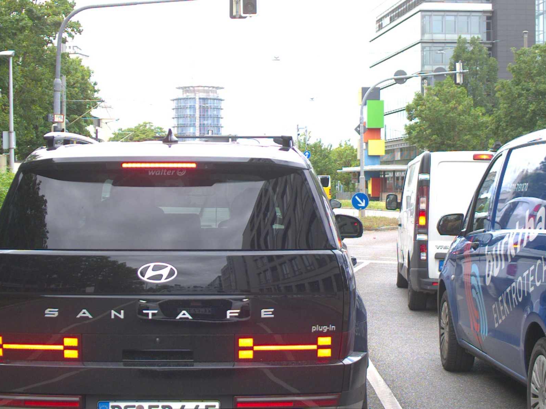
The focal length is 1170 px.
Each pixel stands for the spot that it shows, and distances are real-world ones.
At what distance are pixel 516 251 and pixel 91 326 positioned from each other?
321 centimetres

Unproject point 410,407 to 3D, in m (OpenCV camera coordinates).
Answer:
(0.94, 1.38, 8.02)

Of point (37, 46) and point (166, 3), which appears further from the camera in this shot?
point (37, 46)

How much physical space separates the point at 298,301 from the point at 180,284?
20.6 inches

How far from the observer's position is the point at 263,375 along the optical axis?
4.95 meters

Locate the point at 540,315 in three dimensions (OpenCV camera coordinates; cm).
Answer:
(149, 61, 653)

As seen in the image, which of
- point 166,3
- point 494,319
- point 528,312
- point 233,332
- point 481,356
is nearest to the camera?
point 233,332

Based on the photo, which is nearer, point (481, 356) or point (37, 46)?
point (481, 356)

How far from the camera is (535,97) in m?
65.5

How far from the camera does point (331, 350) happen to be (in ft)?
16.2

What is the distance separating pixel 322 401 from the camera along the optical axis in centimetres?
480

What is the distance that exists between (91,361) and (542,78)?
65.7 metres

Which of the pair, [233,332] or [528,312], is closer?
[233,332]

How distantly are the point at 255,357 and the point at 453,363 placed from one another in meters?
4.93

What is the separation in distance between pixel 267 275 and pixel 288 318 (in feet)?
0.65

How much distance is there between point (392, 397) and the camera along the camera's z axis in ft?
27.9

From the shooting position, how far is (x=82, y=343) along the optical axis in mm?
4919

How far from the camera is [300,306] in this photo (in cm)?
505

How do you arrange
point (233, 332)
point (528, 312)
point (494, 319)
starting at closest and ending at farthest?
point (233, 332) → point (528, 312) → point (494, 319)

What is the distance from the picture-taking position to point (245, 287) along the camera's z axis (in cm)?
491

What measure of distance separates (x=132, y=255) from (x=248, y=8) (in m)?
23.6

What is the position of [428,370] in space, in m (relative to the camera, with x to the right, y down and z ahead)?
(1.30, 1.39, 9.80)

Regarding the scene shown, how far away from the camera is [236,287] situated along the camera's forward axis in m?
4.92
